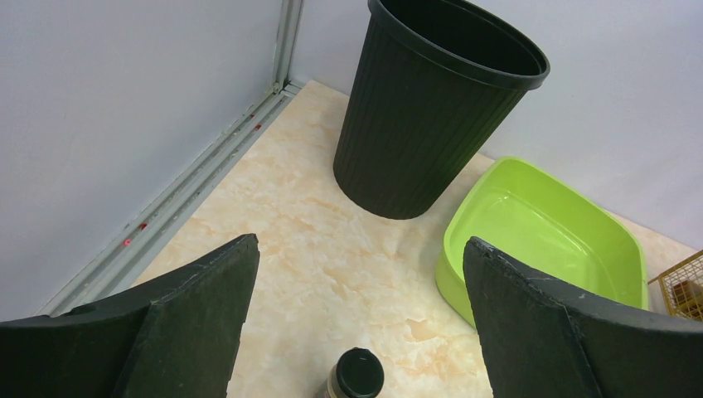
Point (x=636, y=220) is how far from the camera, in centimeters?
78.6 cm

Find the distance between point (x=216, y=227) and the camera. (Unit: centimeters)
45.6 cm

I'd like the distance from the camera to point (x=479, y=359). (Unit: centimeters)
44.5 cm

Find the distance between point (x=136, y=334) and the camera. (Unit: centimeters)
7.0 cm

how far away is point (x=479, y=359) from point (x=320, y=135)
(Unit: centimeters)
43.6 cm

